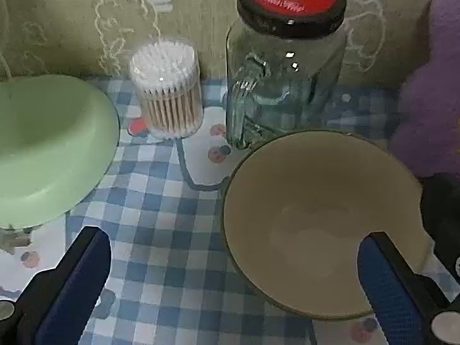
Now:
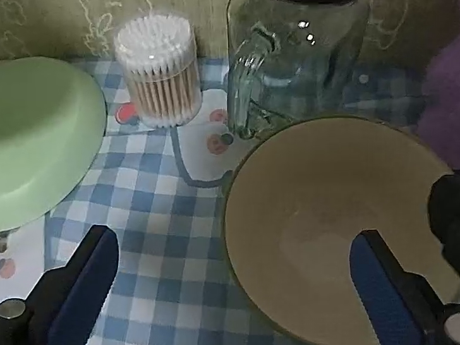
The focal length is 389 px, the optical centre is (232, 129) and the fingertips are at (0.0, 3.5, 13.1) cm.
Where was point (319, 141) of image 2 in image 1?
[304, 150]
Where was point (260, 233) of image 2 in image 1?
[254, 228]
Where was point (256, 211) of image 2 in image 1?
[249, 207]
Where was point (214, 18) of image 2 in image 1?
[215, 45]
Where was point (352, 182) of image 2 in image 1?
[331, 186]
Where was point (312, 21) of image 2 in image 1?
[297, 51]
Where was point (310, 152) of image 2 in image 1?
[295, 160]
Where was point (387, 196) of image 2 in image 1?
[361, 197]
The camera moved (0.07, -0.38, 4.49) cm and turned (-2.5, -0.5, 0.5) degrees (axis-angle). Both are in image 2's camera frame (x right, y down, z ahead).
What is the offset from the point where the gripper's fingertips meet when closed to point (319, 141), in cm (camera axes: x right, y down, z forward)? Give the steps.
In image 1: (304, 150)
Lens distortion: too large to triangulate
Depth ~ 20.8 cm
Right of the camera = (x - centre x) * depth / focal length = (319 - 232) * 20.8 / 389 = 4.7 cm
Down from the camera = (y - centre y) * depth / focal length = (141 - 129) * 20.8 / 389 = 0.6 cm
From the fingertips = (right, down, depth) - fingertips = (4.7, 0.6, 20.8) - (0.0, 3.5, 13.1) = (4.7, -2.9, 7.7) cm
Would the fingertips close on that exact spot? no
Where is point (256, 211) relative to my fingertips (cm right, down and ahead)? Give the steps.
In image 1: (249, 207)
Lens distortion: small
Corrected for the turn = (249, 207) rotated by (2.5, 0.5, -0.5) degrees = (253, 189)
Disparity in y = 189 - 211 = -22 px
Pixels from centre = 189 - 129 = 60 px
Depth = (focal length * move down - pixels from centre * move ahead) / disparity = (389 * (-0.38) - 60 * 4.49) / (-22) = (-147.82 - 269.4) / (-22) = -417.22 / (-22) = 19.0 cm
Right of the camera = (x - centre x) * depth / focal length = (256 - 232) * 19.0 / 389 = 1.2 cm
Down from the camera = (y - centre y) * depth / focal length = (211 - 129) * 19.0 / 389 = 4.0 cm
From the fingertips = (right, down, depth) - fingertips = (1.2, 4.0, 19.0) - (0.0, 3.5, 13.1) = (1.2, 0.5, 5.9) cm
Would the fingertips close on that exact spot? no
